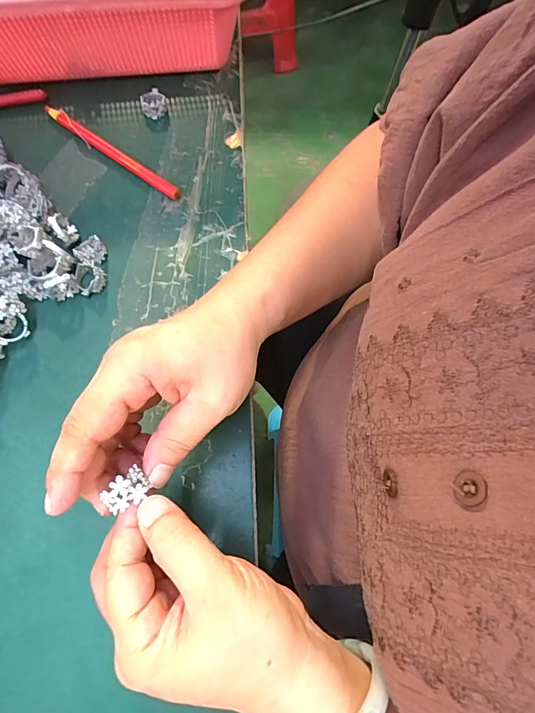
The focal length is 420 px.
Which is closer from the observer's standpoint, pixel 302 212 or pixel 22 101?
pixel 302 212

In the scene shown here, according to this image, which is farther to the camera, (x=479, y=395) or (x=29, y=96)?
(x=29, y=96)

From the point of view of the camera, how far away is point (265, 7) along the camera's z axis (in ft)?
3.86

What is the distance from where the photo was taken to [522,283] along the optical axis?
6.17 inches

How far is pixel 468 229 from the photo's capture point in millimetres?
183

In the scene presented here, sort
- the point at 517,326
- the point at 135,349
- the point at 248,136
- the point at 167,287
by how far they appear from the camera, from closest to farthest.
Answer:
the point at 517,326 → the point at 135,349 → the point at 167,287 → the point at 248,136

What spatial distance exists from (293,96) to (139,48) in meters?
1.28

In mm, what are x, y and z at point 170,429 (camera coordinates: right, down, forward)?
(-48, 36, 208)

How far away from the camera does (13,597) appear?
0.25m

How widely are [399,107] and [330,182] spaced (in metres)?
0.06

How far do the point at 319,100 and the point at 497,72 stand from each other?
1.41 m

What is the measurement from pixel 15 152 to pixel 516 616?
0.44 metres

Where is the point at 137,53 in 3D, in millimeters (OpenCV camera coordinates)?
(-106, -248, 341)

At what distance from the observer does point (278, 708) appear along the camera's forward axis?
0.17m

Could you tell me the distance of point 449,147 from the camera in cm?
20.1

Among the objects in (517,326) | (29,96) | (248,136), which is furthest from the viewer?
(248,136)

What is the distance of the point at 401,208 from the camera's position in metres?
0.26

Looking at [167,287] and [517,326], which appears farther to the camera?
[167,287]

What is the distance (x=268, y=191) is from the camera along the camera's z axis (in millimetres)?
1197

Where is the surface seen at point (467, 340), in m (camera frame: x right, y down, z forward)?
(0.081, -0.006, 0.168)

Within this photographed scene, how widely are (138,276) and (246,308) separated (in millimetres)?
128

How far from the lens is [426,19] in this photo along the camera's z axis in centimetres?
64.5

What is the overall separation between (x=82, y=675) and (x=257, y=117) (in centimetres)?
141.5
